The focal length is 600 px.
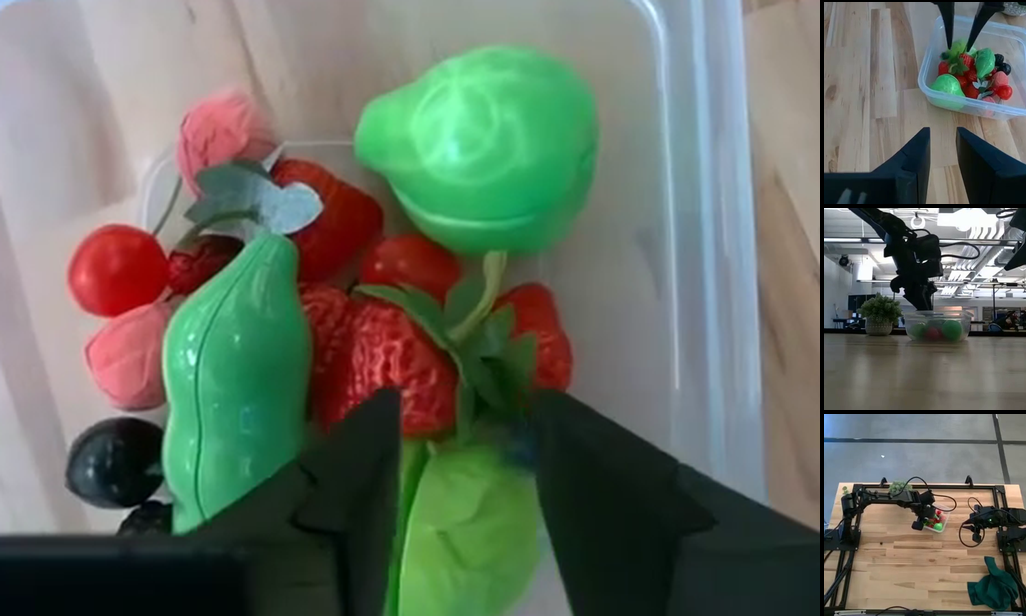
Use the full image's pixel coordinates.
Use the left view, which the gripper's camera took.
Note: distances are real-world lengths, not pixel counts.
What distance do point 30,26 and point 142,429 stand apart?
0.136 metres

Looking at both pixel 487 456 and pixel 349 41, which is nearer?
pixel 487 456

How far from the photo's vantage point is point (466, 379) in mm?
125

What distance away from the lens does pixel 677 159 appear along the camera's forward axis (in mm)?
169

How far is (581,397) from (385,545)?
0.311 ft

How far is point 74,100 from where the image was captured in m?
0.186

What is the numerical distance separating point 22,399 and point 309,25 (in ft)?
0.462

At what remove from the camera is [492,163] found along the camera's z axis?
122mm

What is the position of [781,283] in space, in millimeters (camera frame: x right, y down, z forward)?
(104, -7, 163)

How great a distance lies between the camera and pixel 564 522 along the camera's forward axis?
0.286 ft

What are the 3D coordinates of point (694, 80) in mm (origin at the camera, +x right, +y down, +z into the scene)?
(83, -66, 171)

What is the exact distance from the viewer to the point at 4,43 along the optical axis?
0.190 metres

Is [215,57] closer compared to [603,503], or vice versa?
[603,503]

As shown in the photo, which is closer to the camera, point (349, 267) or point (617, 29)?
point (349, 267)

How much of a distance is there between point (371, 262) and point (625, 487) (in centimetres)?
8.5

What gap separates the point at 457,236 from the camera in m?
0.132

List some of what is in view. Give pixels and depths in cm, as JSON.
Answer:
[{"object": "strawberries", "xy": [380, 353], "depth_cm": 12.5}]

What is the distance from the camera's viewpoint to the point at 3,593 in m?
0.035
